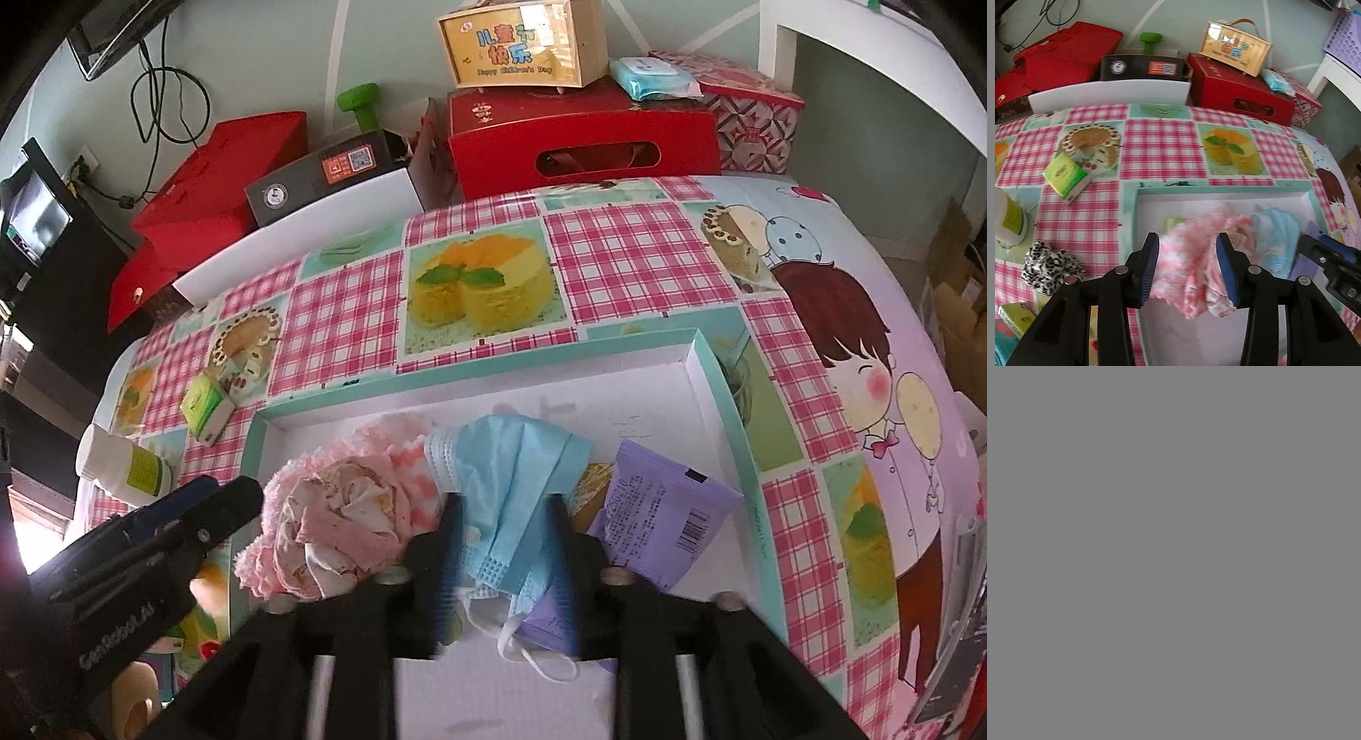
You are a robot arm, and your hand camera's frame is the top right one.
closest to lens, the green tissue pack at (1066, 178) or the leopard-print scrunchie at (1046, 267) = leopard-print scrunchie
distance the leopard-print scrunchie at (1046, 267) to the point at (1215, 182) (cm) = 23.2
distant one of the checked pink tablecloth at (1159, 146), the point at (1188, 252) = checked pink tablecloth at (1159, 146)
